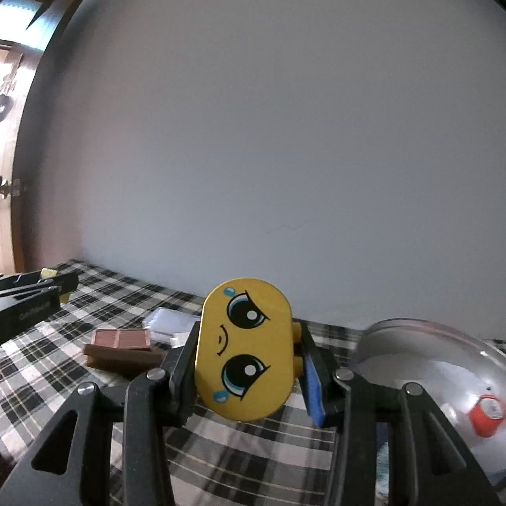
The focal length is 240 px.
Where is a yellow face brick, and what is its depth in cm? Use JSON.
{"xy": [243, 354], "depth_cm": 8.5}
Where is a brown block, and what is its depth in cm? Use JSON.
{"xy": [125, 343], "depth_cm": 23.2}
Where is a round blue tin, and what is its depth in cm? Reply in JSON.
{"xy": [315, 395], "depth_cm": 7.1}
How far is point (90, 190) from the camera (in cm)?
46.7
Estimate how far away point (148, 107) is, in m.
0.383
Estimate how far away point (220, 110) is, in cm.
35.1
